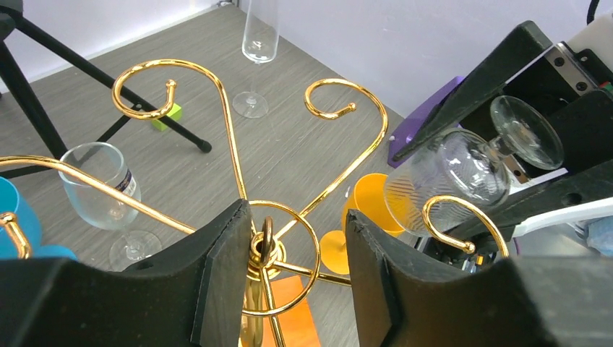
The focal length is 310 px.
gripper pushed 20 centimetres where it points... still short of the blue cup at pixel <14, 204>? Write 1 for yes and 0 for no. 0
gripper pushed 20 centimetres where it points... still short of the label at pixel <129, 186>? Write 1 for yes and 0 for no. 0
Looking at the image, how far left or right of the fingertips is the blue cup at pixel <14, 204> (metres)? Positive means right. -0.277
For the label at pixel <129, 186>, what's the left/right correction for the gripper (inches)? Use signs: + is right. -6.2
